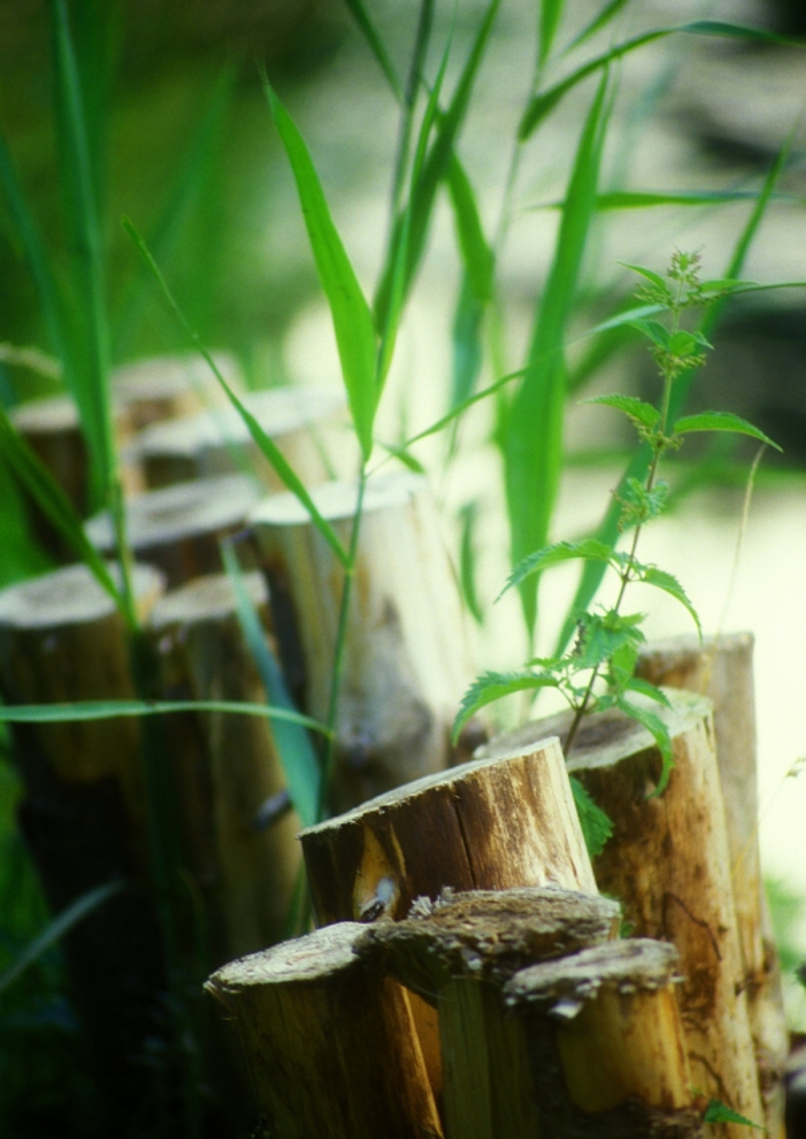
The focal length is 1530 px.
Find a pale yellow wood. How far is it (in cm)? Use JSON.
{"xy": [378, 631], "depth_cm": 86.1}
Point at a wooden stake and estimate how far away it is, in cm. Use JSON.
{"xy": [225, 766], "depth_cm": 98.5}
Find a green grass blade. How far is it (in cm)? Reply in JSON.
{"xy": [548, 366], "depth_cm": 82.2}
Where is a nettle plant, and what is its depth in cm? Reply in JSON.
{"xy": [641, 505], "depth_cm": 62.0}
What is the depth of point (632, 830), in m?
0.69
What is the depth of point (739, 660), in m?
0.79
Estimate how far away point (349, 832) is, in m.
0.64
